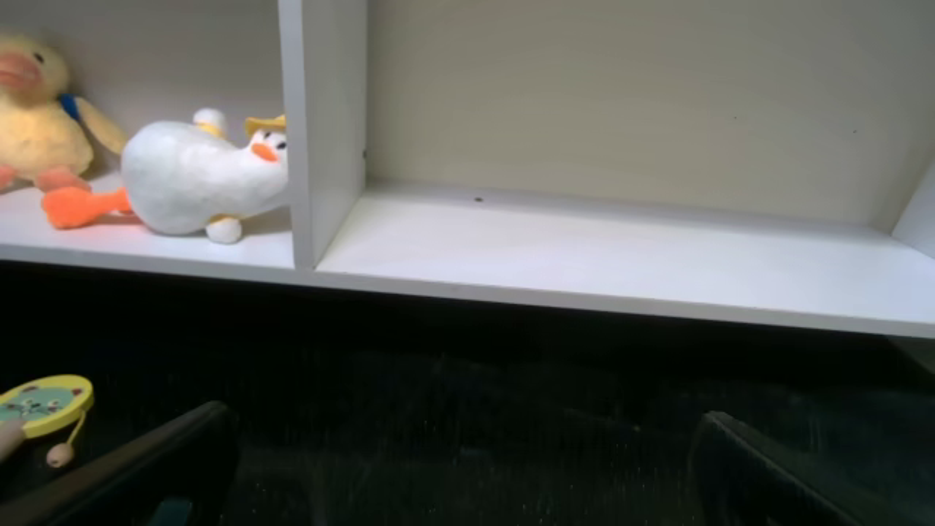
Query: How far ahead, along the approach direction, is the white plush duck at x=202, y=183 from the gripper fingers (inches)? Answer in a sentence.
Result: In the gripper's forward direction, the gap from the tips to the white plush duck at x=202, y=183 measures 8.5in.
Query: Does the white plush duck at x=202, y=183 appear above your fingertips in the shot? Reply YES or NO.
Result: YES.
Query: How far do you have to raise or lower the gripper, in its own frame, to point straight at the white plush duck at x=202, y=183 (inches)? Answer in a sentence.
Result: The up/down offset of the white plush duck at x=202, y=183 from the tool axis, in the gripper frame, is 0.9in down.
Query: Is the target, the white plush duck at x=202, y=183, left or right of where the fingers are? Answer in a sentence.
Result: Compared with the jaws, the white plush duck at x=202, y=183 is off to the left.
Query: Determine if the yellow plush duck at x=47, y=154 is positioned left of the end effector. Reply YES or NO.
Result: YES
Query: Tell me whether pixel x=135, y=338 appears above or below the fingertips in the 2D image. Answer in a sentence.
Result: Pixel x=135, y=338 appears above the fingertips in the 2D image.
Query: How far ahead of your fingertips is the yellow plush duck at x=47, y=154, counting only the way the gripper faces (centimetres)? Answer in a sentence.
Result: Along where the gripper points, the separation between its tips and the yellow plush duck at x=47, y=154 is 28.0cm.
